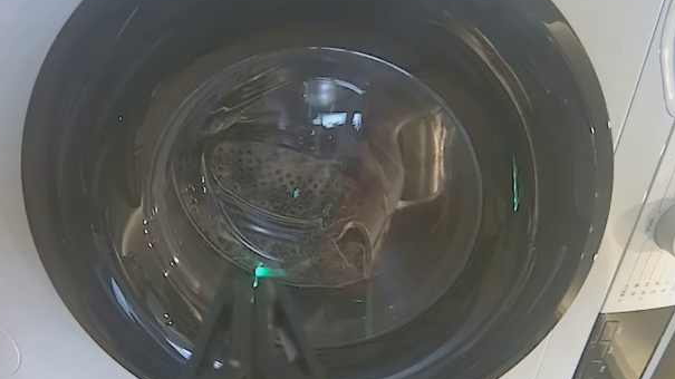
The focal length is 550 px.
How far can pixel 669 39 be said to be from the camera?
40.5cm

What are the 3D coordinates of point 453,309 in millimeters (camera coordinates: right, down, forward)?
(107, 113, 525)

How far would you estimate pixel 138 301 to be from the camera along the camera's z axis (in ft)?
1.643

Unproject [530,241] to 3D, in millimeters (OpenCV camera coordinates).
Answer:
(153, 43, 462)

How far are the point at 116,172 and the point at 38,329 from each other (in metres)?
0.270

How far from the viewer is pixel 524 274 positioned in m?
0.474

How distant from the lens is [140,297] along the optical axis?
0.499m

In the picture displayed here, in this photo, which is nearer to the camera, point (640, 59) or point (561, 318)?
point (640, 59)

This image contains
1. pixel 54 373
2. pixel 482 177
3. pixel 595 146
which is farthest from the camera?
pixel 54 373

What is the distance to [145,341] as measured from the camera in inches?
20.36

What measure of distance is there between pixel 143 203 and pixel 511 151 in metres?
0.303

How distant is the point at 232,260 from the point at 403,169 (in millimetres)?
187

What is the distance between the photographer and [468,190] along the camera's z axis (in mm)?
490

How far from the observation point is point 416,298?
21.28 inches

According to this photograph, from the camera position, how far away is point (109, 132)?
1.380 ft

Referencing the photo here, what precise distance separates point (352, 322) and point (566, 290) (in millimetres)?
200

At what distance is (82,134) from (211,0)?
150 millimetres

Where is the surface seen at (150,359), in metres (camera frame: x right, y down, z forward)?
(-0.187, 0.171, 0.523)

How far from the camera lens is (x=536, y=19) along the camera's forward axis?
1.214ft

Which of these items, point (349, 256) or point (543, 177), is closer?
point (543, 177)

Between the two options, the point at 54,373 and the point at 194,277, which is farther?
the point at 54,373

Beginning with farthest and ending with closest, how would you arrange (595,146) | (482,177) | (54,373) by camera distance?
(54,373) > (482,177) > (595,146)

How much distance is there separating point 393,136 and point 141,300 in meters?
0.278
